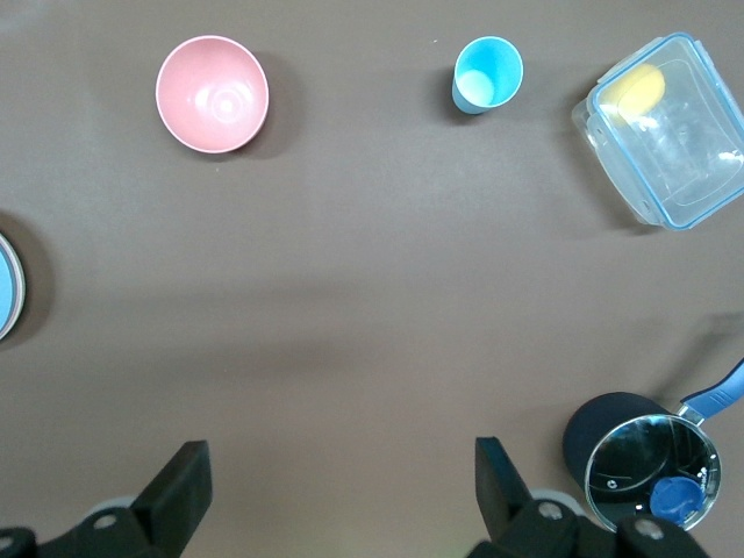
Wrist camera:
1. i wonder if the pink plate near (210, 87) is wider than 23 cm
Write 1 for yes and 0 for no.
0
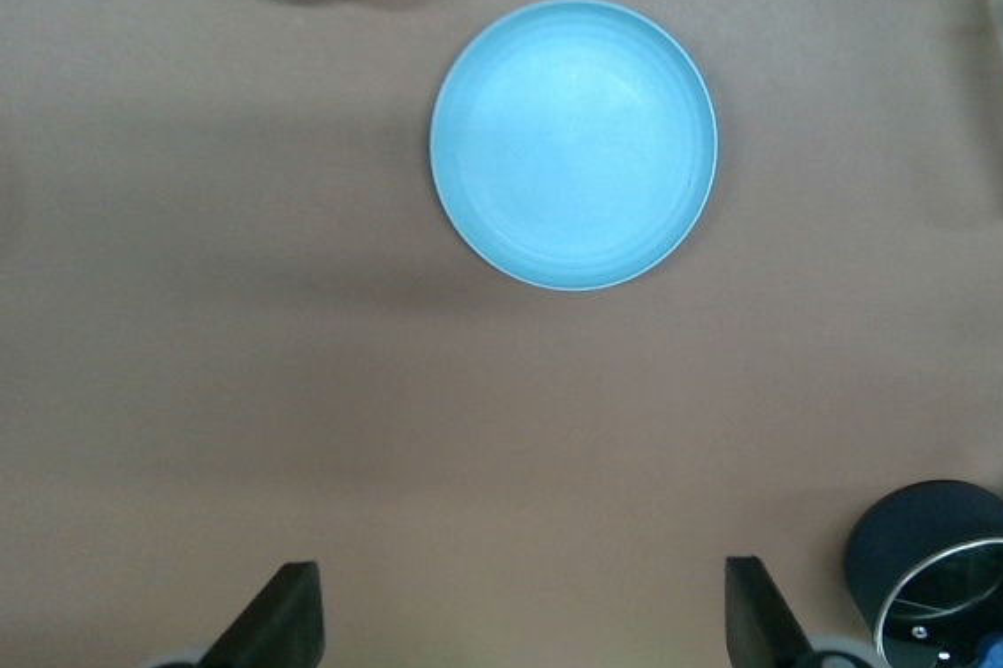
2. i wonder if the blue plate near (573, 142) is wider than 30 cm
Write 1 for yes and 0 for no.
0
